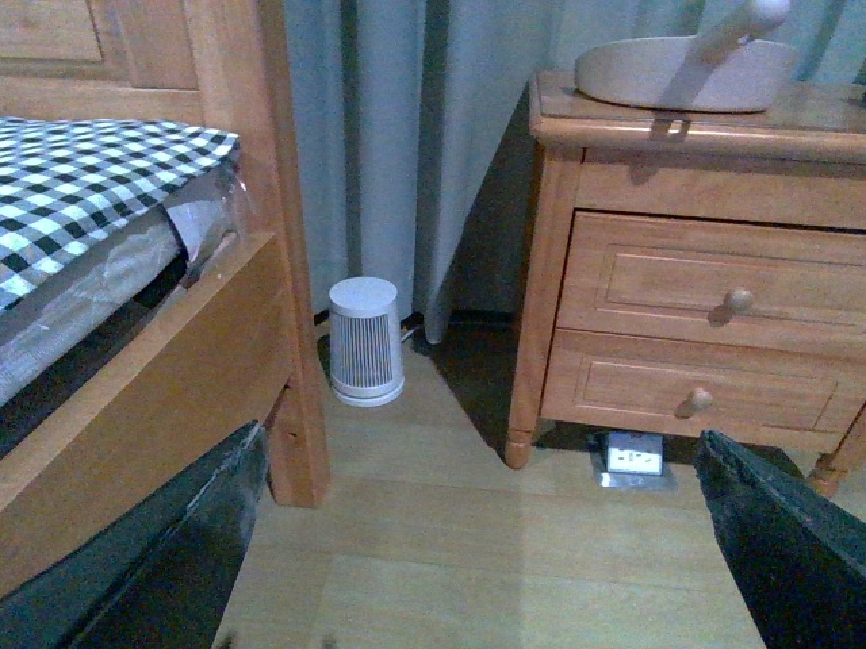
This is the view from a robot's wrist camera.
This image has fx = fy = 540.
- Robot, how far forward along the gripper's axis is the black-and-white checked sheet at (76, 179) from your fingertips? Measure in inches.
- 9.4in.
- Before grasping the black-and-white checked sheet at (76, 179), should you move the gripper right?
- No.
